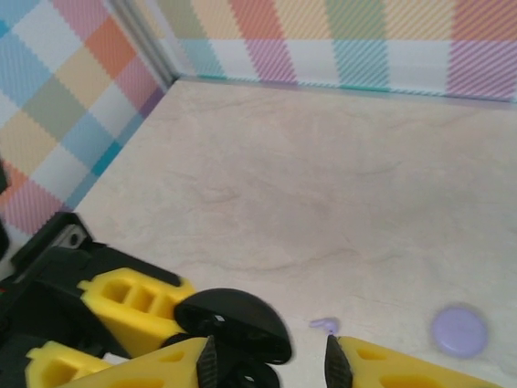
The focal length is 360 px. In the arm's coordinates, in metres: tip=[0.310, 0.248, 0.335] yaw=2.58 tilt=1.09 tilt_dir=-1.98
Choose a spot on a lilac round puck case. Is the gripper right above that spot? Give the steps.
Lilac round puck case: at (458, 329)
Spot straight below the gripper: below the image
Error right in the image ≈ 0.103 m
Error up in the image ≈ 0.088 m
Image right, in the arm's axes = (cos(yaw), sin(yaw)) = (cos(2.58), sin(2.58)) = (-0.846, 0.533)
Image up, in the arm's axes = (-sin(yaw), cos(yaw)) = (-0.533, -0.846)
Move = error right * image right + error up * image up = 0.103 * (-0.846, 0.533) + 0.088 * (-0.533, -0.846) = (-0.134, -0.020) m
New position = tip + move = (0.310, 0.248) + (-0.134, -0.020) = (0.176, 0.228) m
Distance to move = sqrt((-0.134)^2 + (-0.020)^2) = 0.135 m
Lined up (within 0.02 m)? 0.135 >= 0.02, so no
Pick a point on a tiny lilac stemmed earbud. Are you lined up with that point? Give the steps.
Tiny lilac stemmed earbud: at (325, 323)
Spot straight below the gripper: below the image
Error right in the image ≈ -0.029 m
Error up in the image ≈ 0.114 m
Image right, in the arm's axes = (cos(yaw), sin(yaw)) = (cos(2.58), sin(2.58)) = (-0.846, 0.533)
Image up, in the arm's axes = (-sin(yaw), cos(yaw)) = (-0.533, -0.846)
Move = error right * image right + error up * image up = -0.029 * (-0.846, 0.533) + 0.114 * (-0.533, -0.846) = (-0.036, -0.112) m
New position = tip + move = (0.310, 0.248) + (-0.036, -0.112) = (0.274, 0.136) m
Distance to move = sqrt((-0.036)^2 + (-0.112)^2) = 0.118 m
Lined up (within 0.02 m)? 0.118 >= 0.02, so no
